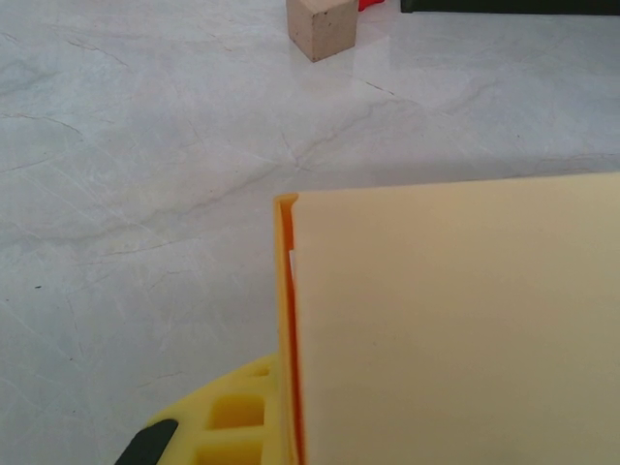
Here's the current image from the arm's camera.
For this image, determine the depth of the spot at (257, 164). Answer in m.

0.188 metres

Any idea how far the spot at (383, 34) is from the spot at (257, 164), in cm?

12.2 centimetres

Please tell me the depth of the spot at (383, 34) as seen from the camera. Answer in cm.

23.1 centimetres

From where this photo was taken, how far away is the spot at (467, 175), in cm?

18.0 centimetres

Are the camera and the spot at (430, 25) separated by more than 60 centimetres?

no

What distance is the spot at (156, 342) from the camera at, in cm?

14.8 centimetres

